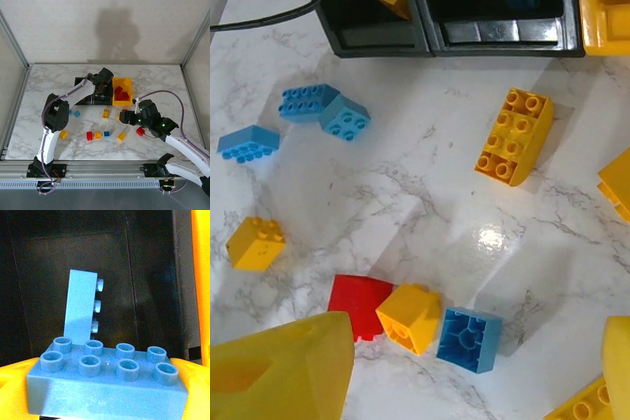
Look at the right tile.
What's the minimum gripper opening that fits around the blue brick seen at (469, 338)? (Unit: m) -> Probably around 0.037 meters.
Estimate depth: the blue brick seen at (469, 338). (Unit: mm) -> 267 millimeters, roughly.
